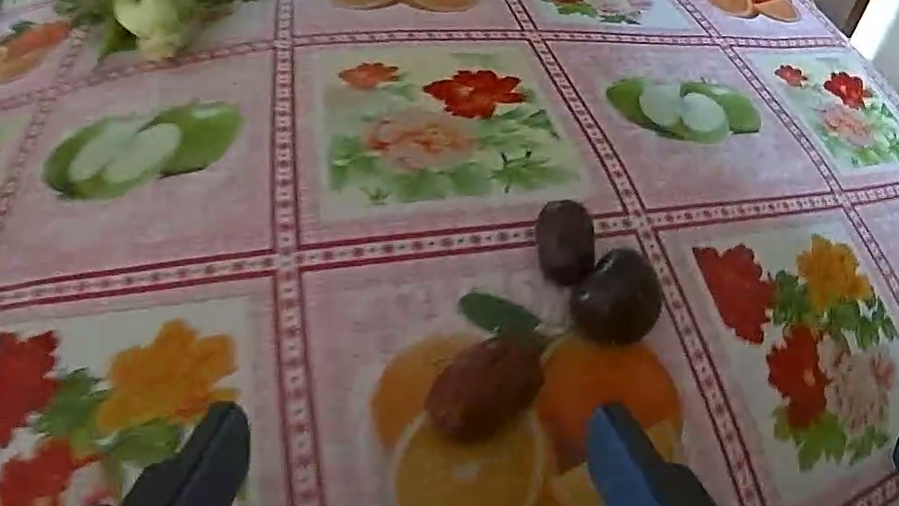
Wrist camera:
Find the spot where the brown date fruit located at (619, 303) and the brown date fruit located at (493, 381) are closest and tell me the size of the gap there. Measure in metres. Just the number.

0.018

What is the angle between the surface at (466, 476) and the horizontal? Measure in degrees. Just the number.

0

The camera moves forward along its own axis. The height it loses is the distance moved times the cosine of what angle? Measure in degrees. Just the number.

36

